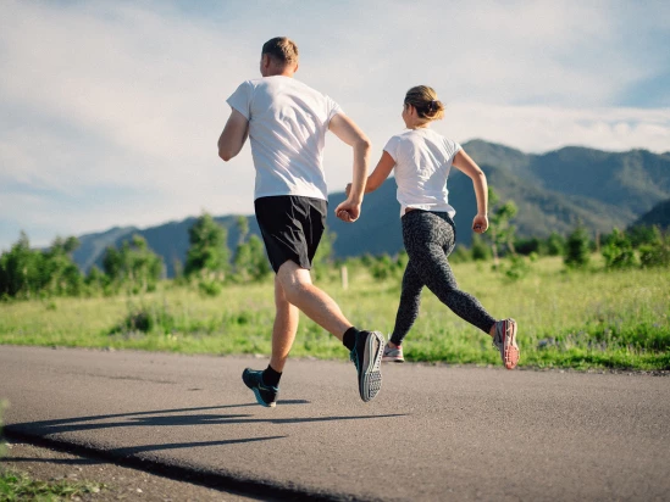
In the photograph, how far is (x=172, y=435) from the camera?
3249 mm

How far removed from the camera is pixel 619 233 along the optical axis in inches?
726

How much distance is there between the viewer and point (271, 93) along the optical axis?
335 centimetres

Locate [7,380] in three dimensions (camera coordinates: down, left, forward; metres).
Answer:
(1.35, 3.39, 5.51)

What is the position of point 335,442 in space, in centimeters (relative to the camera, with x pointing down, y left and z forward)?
(106, 0, 297)

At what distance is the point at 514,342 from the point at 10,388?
4.59 m

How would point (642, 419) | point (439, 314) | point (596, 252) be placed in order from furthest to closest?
point (596, 252), point (439, 314), point (642, 419)

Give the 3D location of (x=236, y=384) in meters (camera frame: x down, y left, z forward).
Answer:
(1.25, 0.93, 5.01)

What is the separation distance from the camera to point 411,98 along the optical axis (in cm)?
435

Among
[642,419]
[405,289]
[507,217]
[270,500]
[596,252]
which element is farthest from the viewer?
[596,252]

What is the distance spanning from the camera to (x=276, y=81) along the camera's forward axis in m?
3.41

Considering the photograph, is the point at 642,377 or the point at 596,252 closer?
the point at 642,377

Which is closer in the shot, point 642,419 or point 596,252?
point 642,419

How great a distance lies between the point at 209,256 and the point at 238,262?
3501 millimetres

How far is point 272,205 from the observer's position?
3248mm

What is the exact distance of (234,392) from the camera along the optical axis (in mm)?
4588

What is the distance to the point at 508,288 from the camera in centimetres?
1644

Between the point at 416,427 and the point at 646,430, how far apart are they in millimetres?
1228

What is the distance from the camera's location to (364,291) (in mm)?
22884

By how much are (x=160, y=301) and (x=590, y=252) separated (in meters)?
18.9

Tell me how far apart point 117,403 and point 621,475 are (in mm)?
3539

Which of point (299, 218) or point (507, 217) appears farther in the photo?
point (507, 217)

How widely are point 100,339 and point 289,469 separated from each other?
9.39 meters
